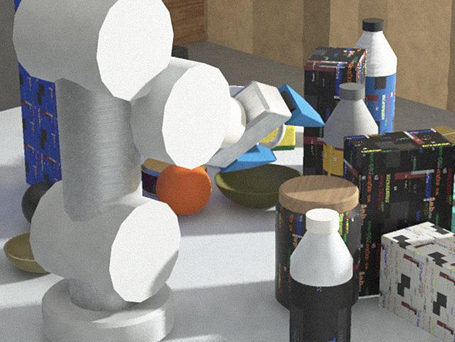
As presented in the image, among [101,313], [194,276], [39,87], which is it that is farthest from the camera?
[39,87]

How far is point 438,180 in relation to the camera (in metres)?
1.289

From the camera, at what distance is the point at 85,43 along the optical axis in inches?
42.79

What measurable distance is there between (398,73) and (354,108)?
3.530 meters

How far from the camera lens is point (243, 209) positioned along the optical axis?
1.546 metres

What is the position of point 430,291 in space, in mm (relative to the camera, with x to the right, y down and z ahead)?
(198, 117, 1219)

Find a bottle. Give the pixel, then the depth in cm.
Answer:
(320, 282), 113.4 cm

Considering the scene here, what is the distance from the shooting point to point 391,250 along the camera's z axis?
1258 millimetres

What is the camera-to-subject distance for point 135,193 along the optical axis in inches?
46.57

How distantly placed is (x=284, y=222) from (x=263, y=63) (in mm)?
4228

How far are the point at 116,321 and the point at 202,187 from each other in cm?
35.1

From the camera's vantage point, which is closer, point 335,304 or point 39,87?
point 335,304

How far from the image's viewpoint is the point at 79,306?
121.4cm

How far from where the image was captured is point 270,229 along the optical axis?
148.6cm

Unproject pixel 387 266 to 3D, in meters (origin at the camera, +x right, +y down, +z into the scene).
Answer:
(0.163, 0.097, 1.268)

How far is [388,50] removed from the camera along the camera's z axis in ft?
5.682

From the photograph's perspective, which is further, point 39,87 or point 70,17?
point 39,87

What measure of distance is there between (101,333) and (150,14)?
0.998ft
